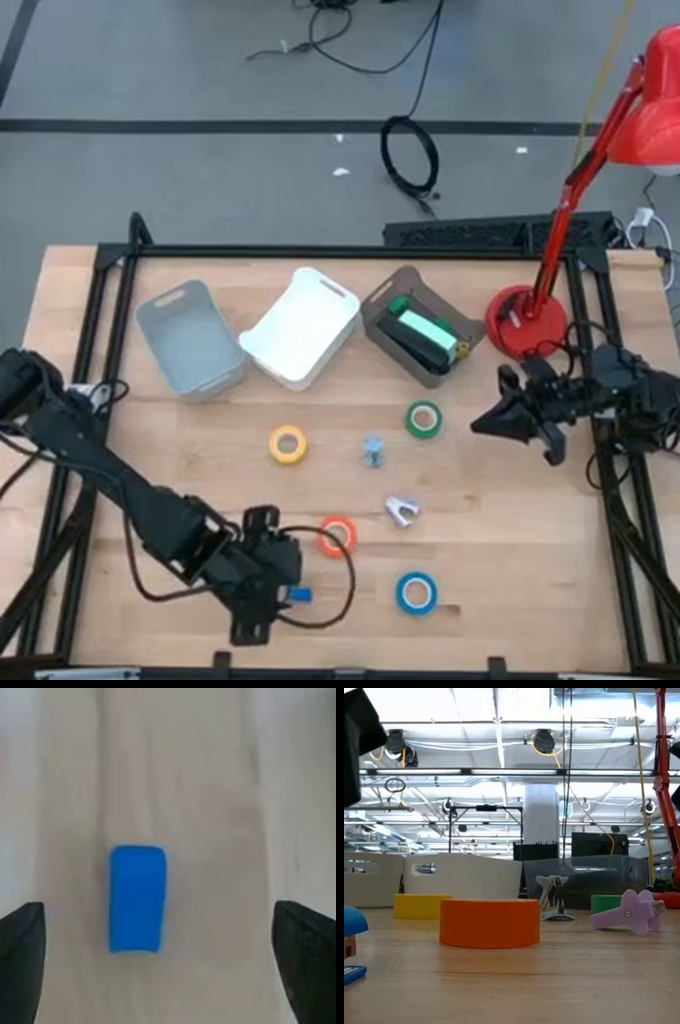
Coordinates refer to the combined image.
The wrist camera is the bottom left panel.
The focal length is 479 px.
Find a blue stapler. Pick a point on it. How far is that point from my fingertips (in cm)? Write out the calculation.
Where the fingertips would meet: pixel (157, 918), depth ≈ 11.0 cm
Blue stapler: pixel (136, 899), depth ≈ 16.6 cm
Ahead = object depth - fingertip depth = 16.6 - 11.0 = 5.6 cm
Right of the fingertips ≈ -0.2 cm
Down from the fingertips ≈ 0.3 cm
Distance = sqrt(ahead^2 + right^2 + down^2) = sqrt(5.6^2 + (-0.2)^2 + 0.3^2) = 5.6 cm
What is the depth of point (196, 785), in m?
0.20
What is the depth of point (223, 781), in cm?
20.2
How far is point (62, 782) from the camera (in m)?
0.19
